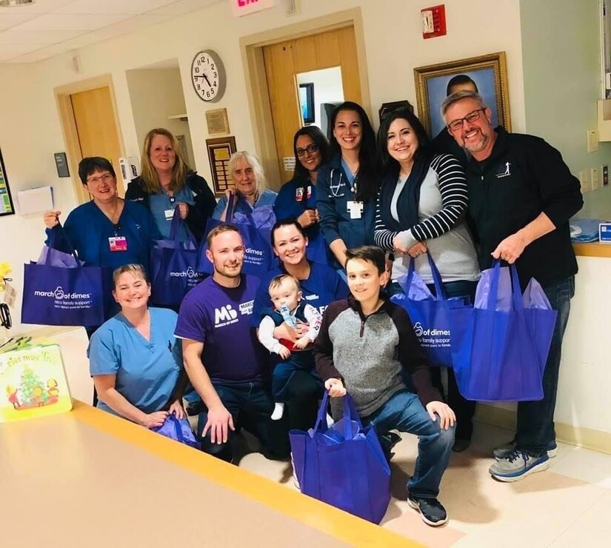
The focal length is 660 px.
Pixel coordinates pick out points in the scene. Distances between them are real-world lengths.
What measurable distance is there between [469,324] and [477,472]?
69 cm

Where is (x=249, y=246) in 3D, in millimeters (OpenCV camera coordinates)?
(-269, -134, 3201)

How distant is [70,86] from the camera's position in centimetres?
517

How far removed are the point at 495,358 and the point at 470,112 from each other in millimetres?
863

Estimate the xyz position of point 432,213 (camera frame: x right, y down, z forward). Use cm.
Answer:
(49, -23, 255)

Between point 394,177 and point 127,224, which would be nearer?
point 394,177

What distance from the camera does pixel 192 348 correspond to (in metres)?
2.63

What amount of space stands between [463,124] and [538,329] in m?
0.76

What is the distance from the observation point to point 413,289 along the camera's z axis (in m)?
2.52

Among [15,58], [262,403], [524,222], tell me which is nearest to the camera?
[524,222]

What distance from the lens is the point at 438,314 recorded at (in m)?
2.44

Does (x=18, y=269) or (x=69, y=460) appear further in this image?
(x=18, y=269)

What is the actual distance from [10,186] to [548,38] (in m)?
4.41

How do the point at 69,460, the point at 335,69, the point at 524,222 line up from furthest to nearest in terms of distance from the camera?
the point at 335,69
the point at 524,222
the point at 69,460

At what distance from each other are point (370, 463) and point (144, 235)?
1699 mm

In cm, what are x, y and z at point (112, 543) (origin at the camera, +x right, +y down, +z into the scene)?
(-34, 47, 116)

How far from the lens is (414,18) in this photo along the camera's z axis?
2.84m

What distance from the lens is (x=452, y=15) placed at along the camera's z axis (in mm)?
2715

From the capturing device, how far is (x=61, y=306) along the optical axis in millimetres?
3094

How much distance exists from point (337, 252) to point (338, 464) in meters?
0.99

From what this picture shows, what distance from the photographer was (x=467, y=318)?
7.57 feet

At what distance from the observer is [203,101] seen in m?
4.02

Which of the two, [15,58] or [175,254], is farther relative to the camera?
[15,58]
